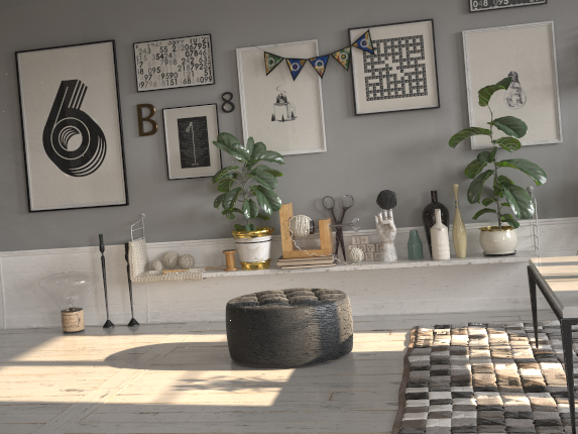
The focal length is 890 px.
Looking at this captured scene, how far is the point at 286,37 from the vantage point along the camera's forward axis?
6.30 m

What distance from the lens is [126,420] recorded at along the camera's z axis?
416cm

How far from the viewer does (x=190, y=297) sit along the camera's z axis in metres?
6.58

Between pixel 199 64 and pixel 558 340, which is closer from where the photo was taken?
pixel 558 340

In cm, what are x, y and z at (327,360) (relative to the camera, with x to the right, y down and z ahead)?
(21, 79, 497)

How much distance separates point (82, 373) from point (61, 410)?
2.44 ft

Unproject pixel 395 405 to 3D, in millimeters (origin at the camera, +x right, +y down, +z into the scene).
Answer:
(478, 848, 4133)

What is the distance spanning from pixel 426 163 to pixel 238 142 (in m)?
1.30

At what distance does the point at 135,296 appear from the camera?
6649 mm

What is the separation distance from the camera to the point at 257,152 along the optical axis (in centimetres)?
611

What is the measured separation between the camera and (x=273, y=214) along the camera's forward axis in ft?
21.1

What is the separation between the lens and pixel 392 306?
249 inches

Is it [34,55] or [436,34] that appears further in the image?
[34,55]

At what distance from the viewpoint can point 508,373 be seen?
447 centimetres

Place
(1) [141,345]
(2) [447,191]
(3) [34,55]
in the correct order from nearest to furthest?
1. (1) [141,345]
2. (2) [447,191]
3. (3) [34,55]

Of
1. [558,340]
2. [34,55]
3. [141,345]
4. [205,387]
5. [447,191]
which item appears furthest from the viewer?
[34,55]

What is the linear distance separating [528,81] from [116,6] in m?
2.97

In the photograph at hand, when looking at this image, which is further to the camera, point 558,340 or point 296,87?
point 296,87

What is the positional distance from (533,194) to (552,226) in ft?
0.81

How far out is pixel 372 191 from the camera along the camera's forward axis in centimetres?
629

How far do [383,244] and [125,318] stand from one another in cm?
203

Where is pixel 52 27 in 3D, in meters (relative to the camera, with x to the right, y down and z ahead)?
(-1.79, -1.43, 6.59)

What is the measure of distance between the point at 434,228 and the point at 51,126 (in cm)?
292
